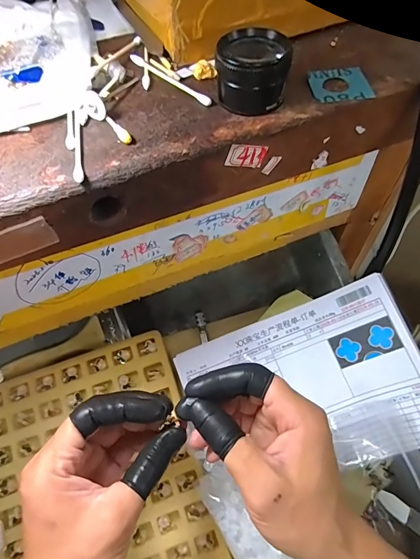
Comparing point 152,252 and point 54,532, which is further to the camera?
point 152,252

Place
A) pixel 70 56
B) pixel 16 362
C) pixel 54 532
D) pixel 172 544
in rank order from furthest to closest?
pixel 16 362 → pixel 172 544 → pixel 70 56 → pixel 54 532

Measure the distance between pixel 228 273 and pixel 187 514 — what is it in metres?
0.244

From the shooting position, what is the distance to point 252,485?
213 millimetres

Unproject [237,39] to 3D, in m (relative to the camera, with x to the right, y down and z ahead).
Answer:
(0.015, -0.132, 0.201)

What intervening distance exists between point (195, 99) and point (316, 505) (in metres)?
0.249

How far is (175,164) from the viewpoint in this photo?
198mm

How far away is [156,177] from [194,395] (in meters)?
0.145

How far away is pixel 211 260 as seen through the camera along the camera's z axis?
0.312 meters

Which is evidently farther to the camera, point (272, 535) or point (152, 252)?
point (152, 252)

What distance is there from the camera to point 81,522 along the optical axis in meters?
0.211

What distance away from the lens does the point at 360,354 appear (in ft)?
1.087

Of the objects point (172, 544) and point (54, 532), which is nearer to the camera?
point (54, 532)

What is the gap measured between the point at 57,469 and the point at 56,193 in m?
0.162

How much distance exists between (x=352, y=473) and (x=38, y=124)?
13.96 inches

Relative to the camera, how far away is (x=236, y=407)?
280 millimetres

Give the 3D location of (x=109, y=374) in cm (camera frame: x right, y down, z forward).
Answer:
(-9.8, 9.2, 35.6)

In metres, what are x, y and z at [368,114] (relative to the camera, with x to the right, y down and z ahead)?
(0.097, -0.101, 0.224)

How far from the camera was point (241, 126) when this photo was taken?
20.6cm

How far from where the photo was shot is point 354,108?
0.709 feet

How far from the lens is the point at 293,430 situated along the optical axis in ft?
0.754

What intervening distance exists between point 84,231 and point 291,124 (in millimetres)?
133

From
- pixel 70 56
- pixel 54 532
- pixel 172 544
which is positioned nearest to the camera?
pixel 54 532
